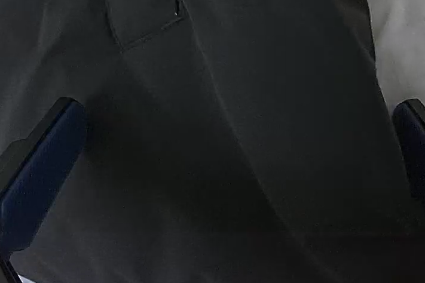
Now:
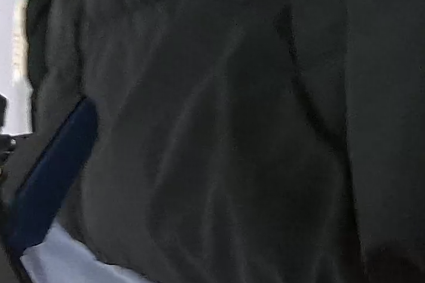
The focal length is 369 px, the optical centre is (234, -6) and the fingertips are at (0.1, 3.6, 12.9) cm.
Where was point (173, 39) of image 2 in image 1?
out of view
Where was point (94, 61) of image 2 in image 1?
out of view
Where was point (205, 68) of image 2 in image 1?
[21, 59]
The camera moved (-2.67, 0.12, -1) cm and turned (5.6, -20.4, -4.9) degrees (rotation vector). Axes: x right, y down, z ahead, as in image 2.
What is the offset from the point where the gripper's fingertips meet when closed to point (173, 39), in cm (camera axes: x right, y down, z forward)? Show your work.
Match in image 1: out of view, so can't triangulate
Estimated depth ≈ 19.1 cm
Right of the camera = (x - centre x) * depth / focal length = (173 - 234) * 19.1 / 369 = -3.2 cm
Down from the camera = (y - centre y) * depth / focal length = (39 - (-6)) * 19.1 / 369 = 2.3 cm
From the fingertips = (right, down, depth) - fingertips = (-3.2, 2.3, 19.1) - (0.1, 3.6, 12.9) = (-3.3, -1.3, 6.2) cm
Between the fingers? no
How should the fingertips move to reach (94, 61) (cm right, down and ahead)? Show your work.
Match in image 1: out of view, so can't triangulate
Estimated depth ≈ 24.8 cm
Right of the camera ≈ -10.1 cm
Down from the camera ≈ 4.9 cm
From the fingertips = (right, down, depth) - fingertips = (-10.1, 4.9, 24.8) - (0.1, 3.6, 12.9) = (-10.2, 1.3, 11.9) cm
Between the fingers? no
